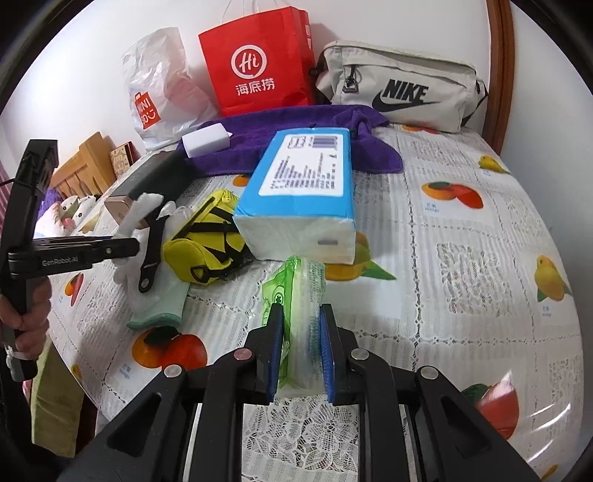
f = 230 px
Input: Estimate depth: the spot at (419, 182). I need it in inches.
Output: About 9.8 in
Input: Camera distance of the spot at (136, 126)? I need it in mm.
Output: About 442 mm
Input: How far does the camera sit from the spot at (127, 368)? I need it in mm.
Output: About 142 mm
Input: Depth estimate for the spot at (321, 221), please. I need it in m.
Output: About 0.154 m
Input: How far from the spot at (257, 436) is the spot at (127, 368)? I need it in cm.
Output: About 13.3 cm
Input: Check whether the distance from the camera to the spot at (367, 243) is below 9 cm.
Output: No
